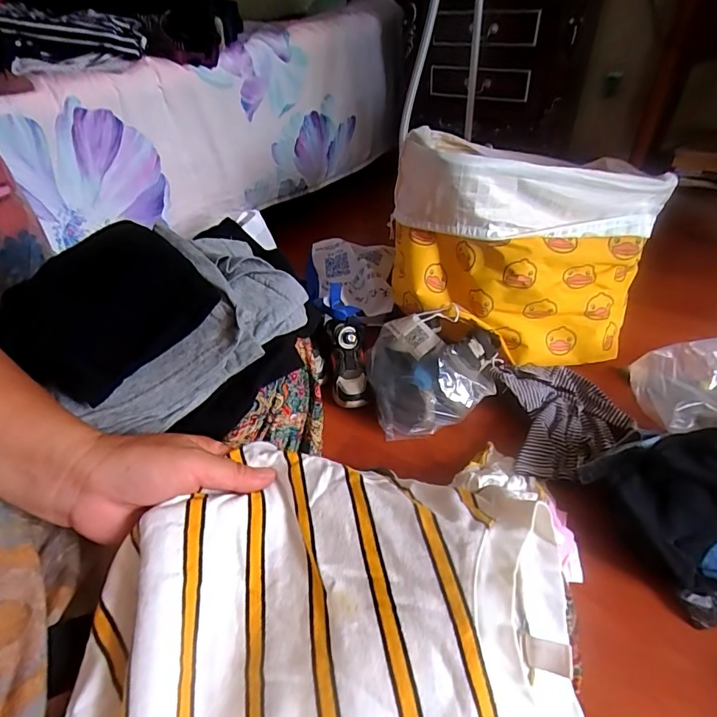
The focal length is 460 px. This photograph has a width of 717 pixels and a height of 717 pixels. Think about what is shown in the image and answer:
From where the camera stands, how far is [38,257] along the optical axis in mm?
599

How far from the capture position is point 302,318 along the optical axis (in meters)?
0.38

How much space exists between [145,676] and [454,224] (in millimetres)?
843

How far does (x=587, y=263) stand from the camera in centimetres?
90.8

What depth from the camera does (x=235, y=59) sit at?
3.774ft

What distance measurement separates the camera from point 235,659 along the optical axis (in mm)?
232

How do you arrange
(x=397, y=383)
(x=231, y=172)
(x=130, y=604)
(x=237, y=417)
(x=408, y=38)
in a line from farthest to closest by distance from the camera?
(x=408, y=38) > (x=231, y=172) > (x=397, y=383) > (x=237, y=417) > (x=130, y=604)

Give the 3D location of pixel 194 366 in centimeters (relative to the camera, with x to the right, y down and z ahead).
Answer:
(-11.9, 0.6, 33.0)

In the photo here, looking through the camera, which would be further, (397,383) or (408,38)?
(408,38)

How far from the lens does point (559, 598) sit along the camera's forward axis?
234 mm

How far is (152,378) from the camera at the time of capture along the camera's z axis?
32.9 cm

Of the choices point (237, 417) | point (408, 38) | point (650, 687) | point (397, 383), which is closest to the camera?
point (237, 417)

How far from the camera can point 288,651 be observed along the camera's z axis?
0.747ft

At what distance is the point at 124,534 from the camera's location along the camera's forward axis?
0.26m

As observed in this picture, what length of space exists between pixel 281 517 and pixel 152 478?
0.258 feet

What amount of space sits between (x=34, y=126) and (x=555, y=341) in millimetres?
1122

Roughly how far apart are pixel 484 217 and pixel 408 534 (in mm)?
745

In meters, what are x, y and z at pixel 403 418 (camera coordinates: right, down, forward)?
(0.083, 0.111, 0.839)

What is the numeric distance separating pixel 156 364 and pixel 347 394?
58.5 cm

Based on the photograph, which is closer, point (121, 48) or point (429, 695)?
point (429, 695)

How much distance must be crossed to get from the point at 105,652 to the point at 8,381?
0.523 feet

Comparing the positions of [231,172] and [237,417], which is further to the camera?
[231,172]

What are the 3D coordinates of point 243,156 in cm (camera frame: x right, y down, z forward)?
(-32.3, -56.6, 127.4)
